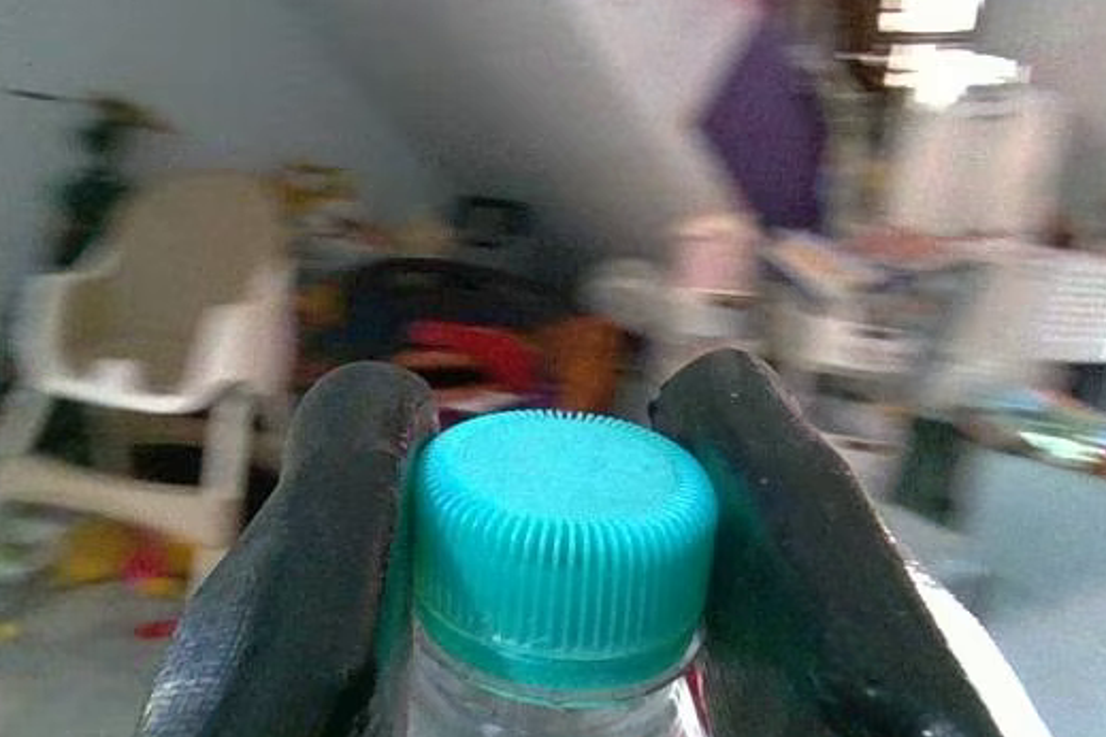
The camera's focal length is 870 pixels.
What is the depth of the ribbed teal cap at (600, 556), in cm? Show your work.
Physical size ≈ 2.6 cm
Endpoints: (417, 538), (707, 567)
Apparent size = √((707 − 417)² + (567 − 538)²) = 291 px
Depth = focal length × physical size / apparent size = 870 × 2.6 / 291 = 7.8 cm
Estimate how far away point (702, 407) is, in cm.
8.9
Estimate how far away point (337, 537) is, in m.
0.07
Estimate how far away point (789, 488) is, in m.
0.07
